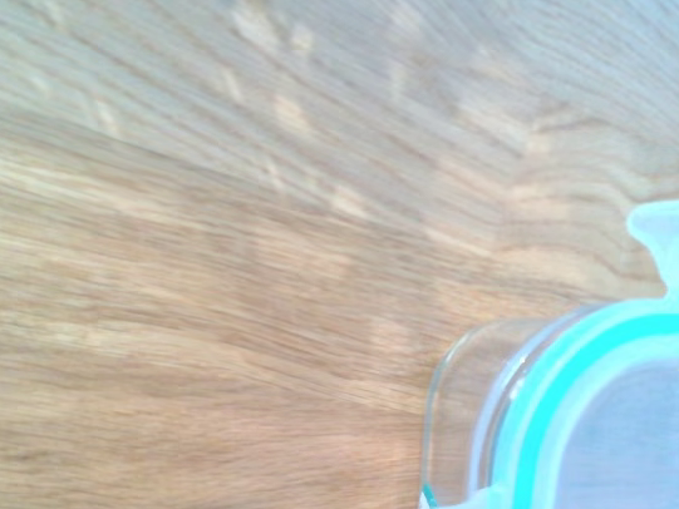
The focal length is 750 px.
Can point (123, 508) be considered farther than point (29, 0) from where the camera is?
Yes

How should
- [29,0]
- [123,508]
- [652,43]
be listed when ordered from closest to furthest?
[29,0]
[123,508]
[652,43]

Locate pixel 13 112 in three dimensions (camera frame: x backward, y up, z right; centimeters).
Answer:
(-16.8, 3.1, -7.1)

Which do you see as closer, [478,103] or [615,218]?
[478,103]

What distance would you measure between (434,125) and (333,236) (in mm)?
42

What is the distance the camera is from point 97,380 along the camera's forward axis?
18.4 centimetres

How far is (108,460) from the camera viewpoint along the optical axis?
0.188 m

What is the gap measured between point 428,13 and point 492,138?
0.130ft

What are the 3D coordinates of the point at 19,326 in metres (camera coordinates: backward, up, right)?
(-0.175, -0.017, -0.074)

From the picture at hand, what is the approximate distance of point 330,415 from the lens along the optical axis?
209 mm

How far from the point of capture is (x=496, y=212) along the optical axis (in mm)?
222

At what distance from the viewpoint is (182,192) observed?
7.29 inches

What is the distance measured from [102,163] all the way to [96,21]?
3.1 cm

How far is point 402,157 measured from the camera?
0.207m

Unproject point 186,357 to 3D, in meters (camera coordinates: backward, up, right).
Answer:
(-0.191, -0.026, -0.039)

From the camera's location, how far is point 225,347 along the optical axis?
19.5 cm

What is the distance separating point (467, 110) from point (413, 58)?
2.2 centimetres

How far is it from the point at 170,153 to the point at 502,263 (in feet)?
0.338

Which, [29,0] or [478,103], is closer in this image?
[29,0]

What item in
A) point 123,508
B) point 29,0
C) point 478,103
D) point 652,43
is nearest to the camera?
point 29,0

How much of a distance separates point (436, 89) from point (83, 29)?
92 millimetres

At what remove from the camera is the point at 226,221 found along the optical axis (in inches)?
7.50

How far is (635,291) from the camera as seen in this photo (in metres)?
0.248
